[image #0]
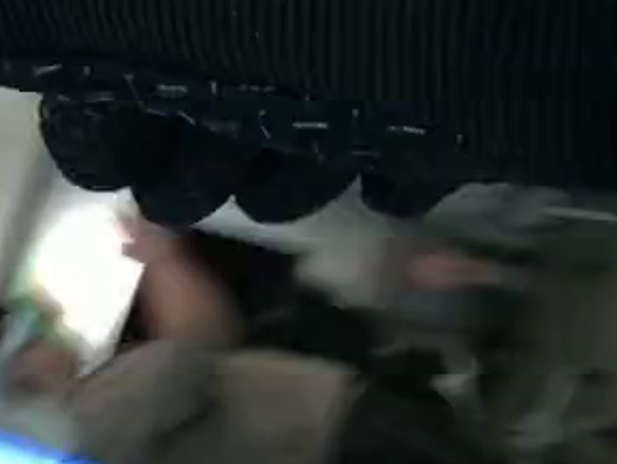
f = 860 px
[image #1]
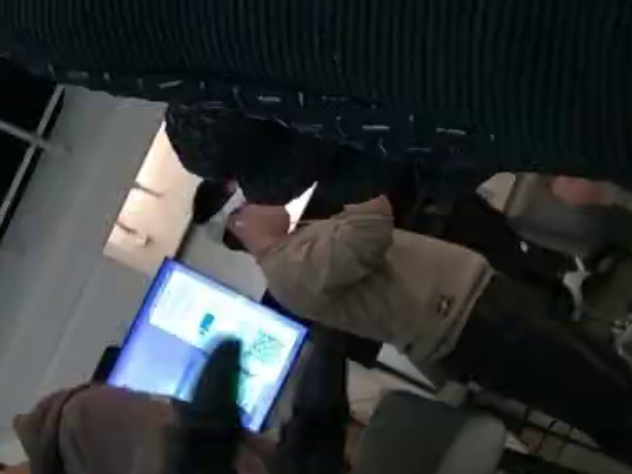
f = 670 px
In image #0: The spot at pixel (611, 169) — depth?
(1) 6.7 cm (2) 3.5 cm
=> 1
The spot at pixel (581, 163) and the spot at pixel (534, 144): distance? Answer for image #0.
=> 0.4 cm
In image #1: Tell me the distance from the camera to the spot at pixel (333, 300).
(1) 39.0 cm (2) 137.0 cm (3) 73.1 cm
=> 2
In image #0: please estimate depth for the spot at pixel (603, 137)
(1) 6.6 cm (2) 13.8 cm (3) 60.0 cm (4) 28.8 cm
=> 1
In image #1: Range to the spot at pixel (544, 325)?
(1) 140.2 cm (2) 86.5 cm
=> 1
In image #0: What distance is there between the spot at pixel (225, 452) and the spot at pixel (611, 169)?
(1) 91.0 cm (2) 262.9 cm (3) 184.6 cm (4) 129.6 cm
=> 4
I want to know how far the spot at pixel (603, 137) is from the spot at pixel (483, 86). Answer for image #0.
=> 0.9 cm
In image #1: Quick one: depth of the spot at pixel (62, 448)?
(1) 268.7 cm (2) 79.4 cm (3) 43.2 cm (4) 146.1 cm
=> 2
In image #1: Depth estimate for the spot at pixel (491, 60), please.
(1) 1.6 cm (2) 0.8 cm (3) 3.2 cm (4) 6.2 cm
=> 4
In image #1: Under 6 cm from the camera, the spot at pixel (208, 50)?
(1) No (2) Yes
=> 1
